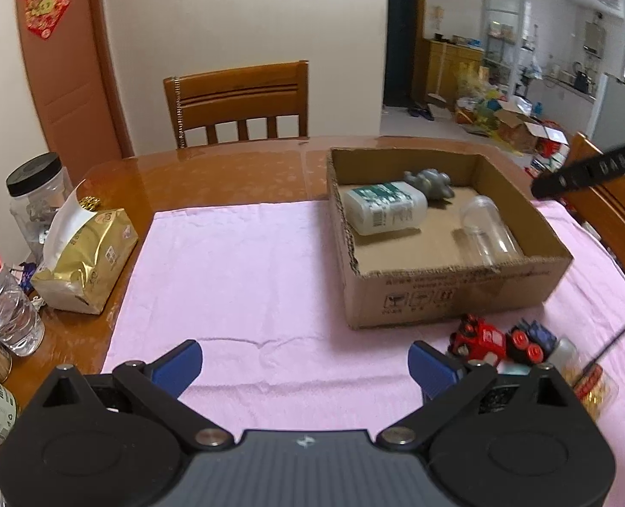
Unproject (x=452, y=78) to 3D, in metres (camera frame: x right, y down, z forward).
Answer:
(1.659, -2.099, 3.101)

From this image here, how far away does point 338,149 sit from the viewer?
42.5 cm

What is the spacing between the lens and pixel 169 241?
389mm

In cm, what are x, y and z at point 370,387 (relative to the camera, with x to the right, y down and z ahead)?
(5.0, 11.4, 25.0)

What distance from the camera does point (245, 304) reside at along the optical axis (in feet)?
1.037

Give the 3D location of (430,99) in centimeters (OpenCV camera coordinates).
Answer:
(141.2, -185.8, 331.1)

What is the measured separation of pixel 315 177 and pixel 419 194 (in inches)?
7.92

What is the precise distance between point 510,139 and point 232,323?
10.874 ft

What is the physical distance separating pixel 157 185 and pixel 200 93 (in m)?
0.383

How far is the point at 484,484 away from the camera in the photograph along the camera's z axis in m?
0.039

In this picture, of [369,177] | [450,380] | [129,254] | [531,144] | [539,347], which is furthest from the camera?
[531,144]

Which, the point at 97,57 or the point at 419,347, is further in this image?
the point at 97,57

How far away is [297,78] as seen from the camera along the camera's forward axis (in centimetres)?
76.2

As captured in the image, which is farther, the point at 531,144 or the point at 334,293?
the point at 531,144

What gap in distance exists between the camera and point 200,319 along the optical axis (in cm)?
30.1

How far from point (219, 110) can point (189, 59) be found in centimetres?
132.4

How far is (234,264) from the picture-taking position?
0.358 metres

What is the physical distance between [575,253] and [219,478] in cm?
54.2

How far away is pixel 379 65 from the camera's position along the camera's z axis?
1803mm

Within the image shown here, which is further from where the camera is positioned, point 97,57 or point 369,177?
point 97,57

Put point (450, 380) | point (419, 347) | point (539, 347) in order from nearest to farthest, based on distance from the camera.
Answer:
1. point (450, 380)
2. point (419, 347)
3. point (539, 347)

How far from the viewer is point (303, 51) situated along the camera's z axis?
1.709m

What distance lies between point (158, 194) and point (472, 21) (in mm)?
4285
